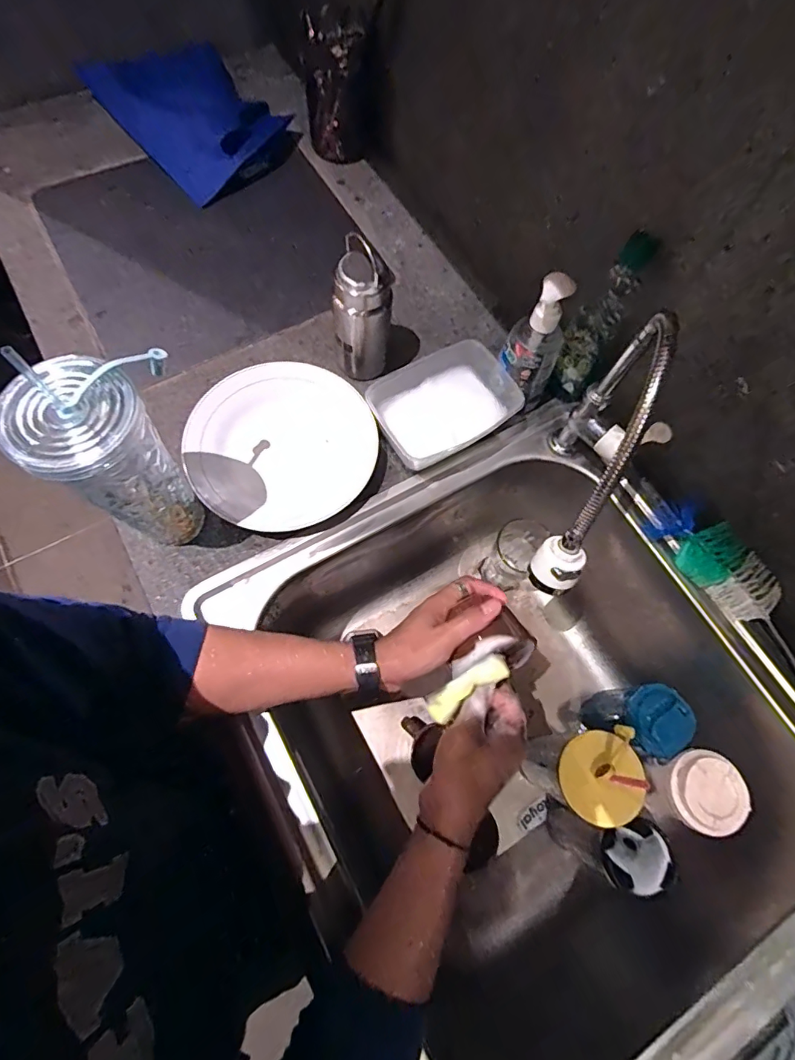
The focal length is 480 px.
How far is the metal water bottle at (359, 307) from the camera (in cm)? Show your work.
Edge pixels: (364, 235), (353, 380)
Physical size ≈ 18.2 cm
Size in the image = √((364 - 353)² + (380 - 235)²) = 145 px
Distance from the camera = focal length × physical size / size in the image = 480 × 18.2 / 145 = 60.2 cm
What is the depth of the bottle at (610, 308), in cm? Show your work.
Edge pixels: (642, 229), (556, 397)
Physical size ≈ 23.1 cm
Size in the image = √((642 - 556)² + (397 - 229)²) = 189 px
Distance from the camera = focal length × physical size / size in the image = 480 × 23.1 / 189 = 58.7 cm
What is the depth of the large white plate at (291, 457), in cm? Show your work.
Edge pixels: (180, 446), (379, 446)
Physical size ≈ 24.8 cm
Size in the image = 379 - 180 = 199 px
Distance from the camera = focal length × physical size / size in the image = 480 × 24.8 / 199 = 59.8 cm
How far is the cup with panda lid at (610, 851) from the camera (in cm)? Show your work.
Edge pixels: (550, 836), (675, 863)
Physical size ≈ 16.6 cm
Size in the image = √((675 - 550)² + (863 - 836)²) = 128 px
Distance from the camera = focal length × physical size / size in the image = 480 × 16.6 / 128 = 62.3 cm
